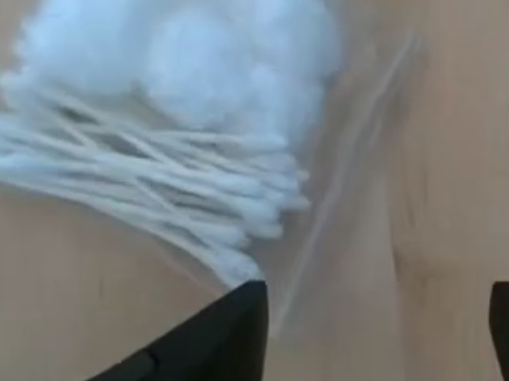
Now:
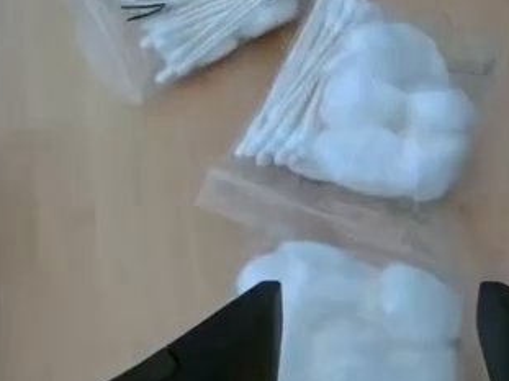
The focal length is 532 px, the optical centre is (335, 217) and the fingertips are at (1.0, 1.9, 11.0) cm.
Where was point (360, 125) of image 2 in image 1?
out of view
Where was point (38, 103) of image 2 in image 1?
out of view
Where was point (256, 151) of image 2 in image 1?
out of view
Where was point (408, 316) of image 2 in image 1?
[281, 34]
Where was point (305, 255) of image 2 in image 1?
out of view
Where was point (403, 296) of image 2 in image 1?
[281, 12]
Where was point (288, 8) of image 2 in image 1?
out of view
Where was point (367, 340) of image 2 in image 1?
[225, 47]
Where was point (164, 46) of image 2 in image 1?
out of view
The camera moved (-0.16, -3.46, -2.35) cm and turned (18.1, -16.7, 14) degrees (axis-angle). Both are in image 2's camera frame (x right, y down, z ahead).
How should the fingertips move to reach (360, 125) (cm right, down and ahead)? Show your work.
Same point in image 1: out of view, so can't triangulate
Depth by eye: about 19.2 cm
Right of the camera = (x - centre x) * depth / focal length = (360 - 335) * 19.2 / 532 = 0.9 cm
Down from the camera = (y - centre y) * depth / focal length = (125 - 217) * 19.2 / 532 = -3.3 cm
From the fingertips = (right, down, depth) - fingertips = (0.9, -3.3, 19.2) - (1.0, 1.9, 11.0) = (-0.1, -5.2, 8.2) cm
Between the fingers? no
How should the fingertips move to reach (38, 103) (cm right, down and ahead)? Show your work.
Same point in image 1: out of view, so can't triangulate
Depth by eye: about 24.3 cm
Right of the camera: about -13.7 cm
Down from the camera: about -5.3 cm
From the fingertips = (right, down, depth) - fingertips = (-13.7, -5.3, 24.3) - (1.0, 1.9, 11.0) = (-14.7, -7.2, 13.3) cm
Between the fingers? no
